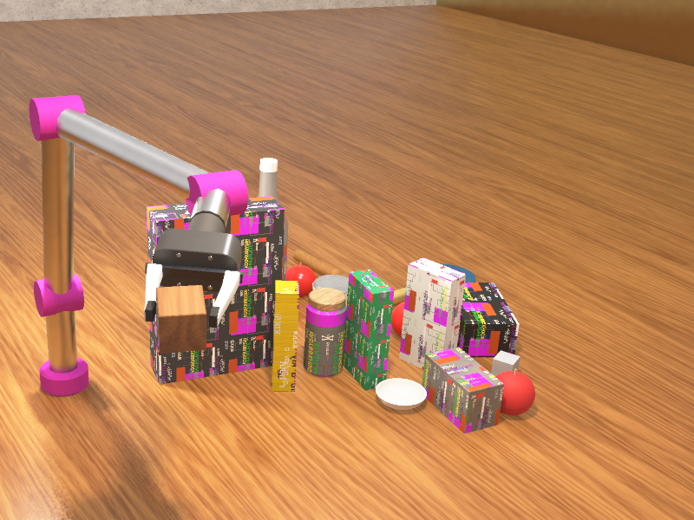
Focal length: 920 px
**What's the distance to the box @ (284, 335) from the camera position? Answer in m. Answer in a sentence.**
The distance from the camera to the box @ (284, 335) is 1.43 metres.

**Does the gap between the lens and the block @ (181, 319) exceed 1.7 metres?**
no

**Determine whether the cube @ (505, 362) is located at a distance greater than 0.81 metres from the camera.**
yes

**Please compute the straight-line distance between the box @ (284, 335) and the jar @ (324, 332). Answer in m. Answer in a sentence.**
In the real scene, the box @ (284, 335) and the jar @ (324, 332) are separated by 0.08 metres, point to point.

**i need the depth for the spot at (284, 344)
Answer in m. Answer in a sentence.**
The range from the camera to the spot at (284, 344) is 1.44 metres.

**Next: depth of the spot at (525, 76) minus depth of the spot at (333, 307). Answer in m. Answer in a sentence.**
The spot at (525, 76) is farther from the camera than the spot at (333, 307) by 2.39 metres.

